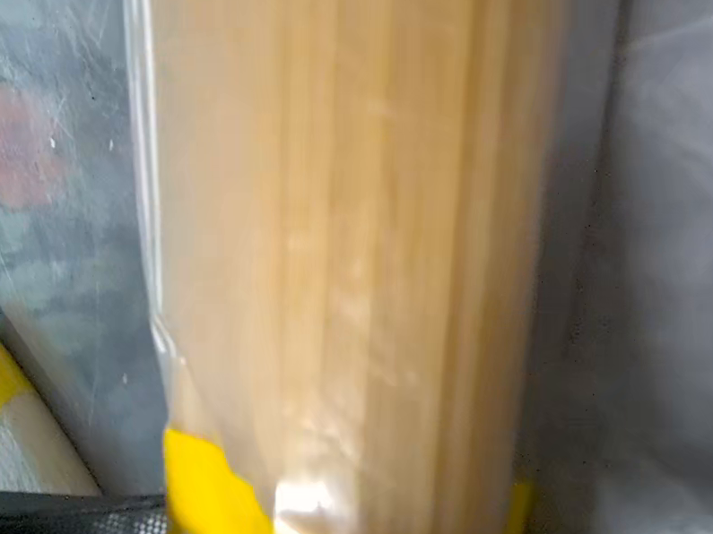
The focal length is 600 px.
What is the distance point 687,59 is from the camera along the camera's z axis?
0.07m

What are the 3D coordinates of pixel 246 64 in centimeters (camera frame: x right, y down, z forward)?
(-1.3, -2.1, 7.2)

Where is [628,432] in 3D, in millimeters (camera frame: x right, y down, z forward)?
(33, 19, 71)

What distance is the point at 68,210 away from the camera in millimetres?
244

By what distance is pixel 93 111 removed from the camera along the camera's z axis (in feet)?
0.69

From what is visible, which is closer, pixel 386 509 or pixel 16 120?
pixel 386 509

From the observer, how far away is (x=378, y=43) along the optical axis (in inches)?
2.47

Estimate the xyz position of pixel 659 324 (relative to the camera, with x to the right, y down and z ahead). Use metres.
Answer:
(0.035, 0.007, 0.069)

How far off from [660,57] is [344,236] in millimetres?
39

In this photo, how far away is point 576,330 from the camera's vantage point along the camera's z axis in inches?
3.01

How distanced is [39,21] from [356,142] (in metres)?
0.24

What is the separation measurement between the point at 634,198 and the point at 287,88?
4.1 cm

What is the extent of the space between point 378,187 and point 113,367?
7.12 inches

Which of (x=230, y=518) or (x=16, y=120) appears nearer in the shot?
(x=230, y=518)

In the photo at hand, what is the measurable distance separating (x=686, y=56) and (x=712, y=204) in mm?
15

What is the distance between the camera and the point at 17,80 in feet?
0.96

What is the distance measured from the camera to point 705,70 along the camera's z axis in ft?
0.21

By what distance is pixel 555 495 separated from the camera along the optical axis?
79 mm

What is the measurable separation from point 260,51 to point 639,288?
0.164 ft

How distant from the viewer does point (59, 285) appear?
0.26 m
